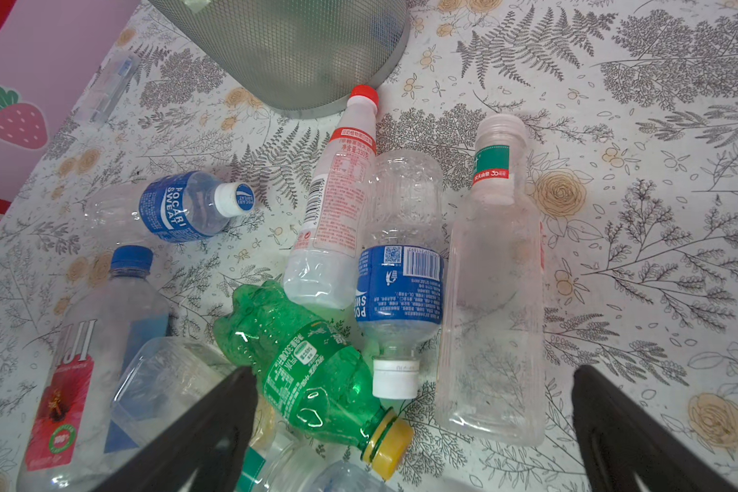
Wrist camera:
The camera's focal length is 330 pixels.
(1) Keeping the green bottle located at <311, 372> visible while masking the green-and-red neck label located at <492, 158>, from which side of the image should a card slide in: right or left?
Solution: right
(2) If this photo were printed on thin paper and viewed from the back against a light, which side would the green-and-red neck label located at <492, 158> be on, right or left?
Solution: left
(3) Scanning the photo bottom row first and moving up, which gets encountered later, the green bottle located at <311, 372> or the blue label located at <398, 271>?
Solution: the blue label
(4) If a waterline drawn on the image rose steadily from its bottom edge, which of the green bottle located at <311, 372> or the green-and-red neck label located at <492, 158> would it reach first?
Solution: the green bottle
